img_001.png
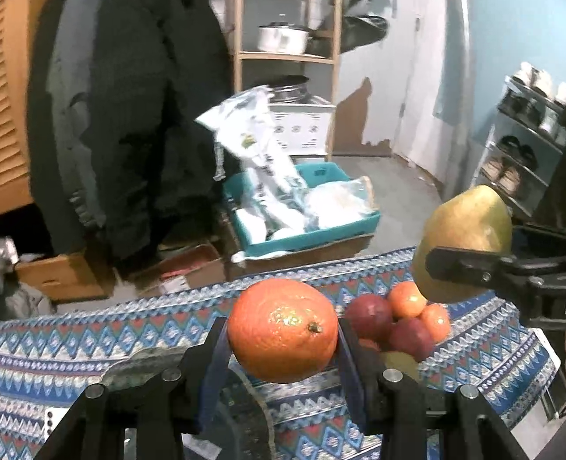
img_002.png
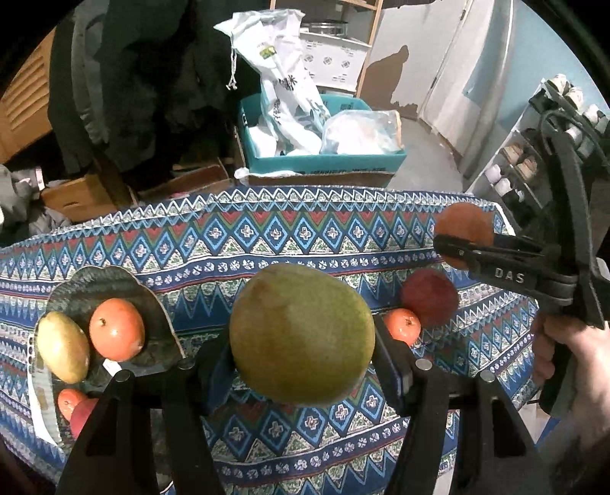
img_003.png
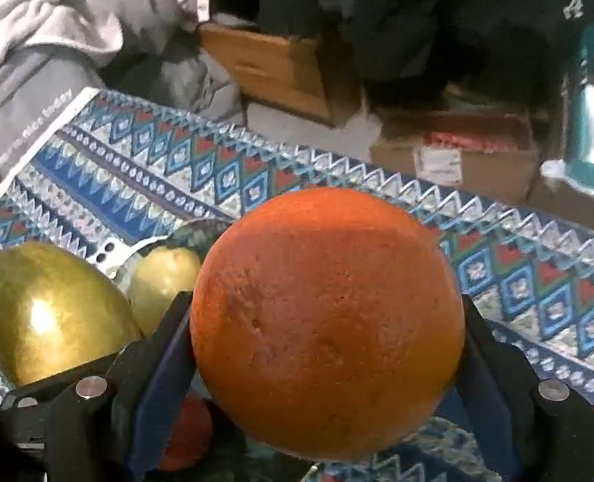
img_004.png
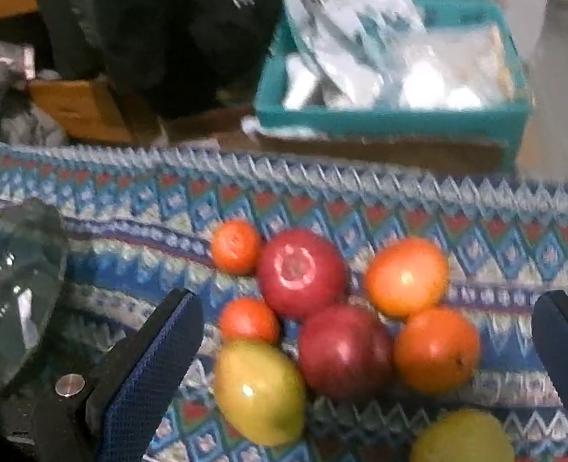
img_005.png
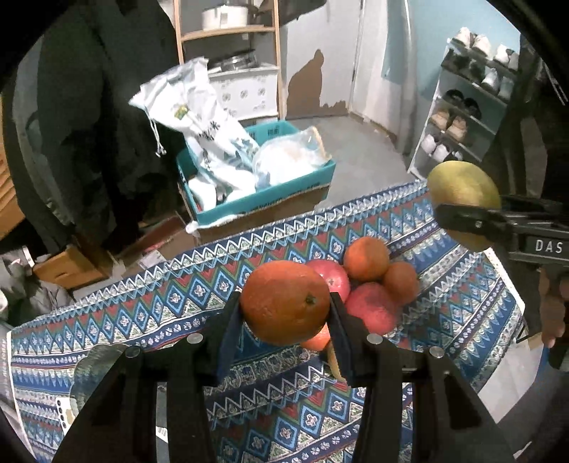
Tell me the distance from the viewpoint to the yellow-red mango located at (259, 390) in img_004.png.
That's 27.2 centimetres.
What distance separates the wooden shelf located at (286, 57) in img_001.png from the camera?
It's roughly 64.7 centimetres from the lens.
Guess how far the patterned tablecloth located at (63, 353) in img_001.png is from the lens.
Approximately 28.2 centimetres.
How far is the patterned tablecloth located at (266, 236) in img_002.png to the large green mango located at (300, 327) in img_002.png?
Roughly 20.2 centimetres.
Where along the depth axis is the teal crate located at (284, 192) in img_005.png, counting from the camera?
I'd say 46.9 centimetres.
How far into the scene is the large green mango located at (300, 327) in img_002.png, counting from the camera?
Roughly 7.4 centimetres.
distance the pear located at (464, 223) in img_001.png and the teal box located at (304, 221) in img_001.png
Around 51.7 centimetres, point to point.
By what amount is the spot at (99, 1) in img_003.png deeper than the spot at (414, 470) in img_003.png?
Roughly 35.1 centimetres farther from the camera.
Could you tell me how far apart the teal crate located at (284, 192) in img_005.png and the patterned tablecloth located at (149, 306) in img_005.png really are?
About 34.7 centimetres apart.
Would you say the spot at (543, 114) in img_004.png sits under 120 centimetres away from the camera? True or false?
True.
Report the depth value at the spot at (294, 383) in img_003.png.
Looks like 8.1 centimetres.
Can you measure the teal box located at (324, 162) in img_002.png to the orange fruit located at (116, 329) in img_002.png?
About 41.3 centimetres.
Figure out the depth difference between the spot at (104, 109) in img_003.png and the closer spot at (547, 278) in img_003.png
By about 24.3 centimetres.
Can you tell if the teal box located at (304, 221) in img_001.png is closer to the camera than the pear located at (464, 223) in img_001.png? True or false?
False.
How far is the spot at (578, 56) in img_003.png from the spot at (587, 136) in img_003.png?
approx 10.6 centimetres
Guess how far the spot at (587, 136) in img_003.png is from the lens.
About 41.6 centimetres.
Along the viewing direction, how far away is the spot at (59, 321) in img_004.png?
It's roughly 38.1 centimetres from the lens.
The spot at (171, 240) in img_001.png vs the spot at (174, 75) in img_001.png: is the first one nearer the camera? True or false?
False.
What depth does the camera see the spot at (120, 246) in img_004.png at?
Close to 41.0 centimetres.
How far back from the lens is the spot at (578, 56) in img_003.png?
The depth is 42.2 centimetres.
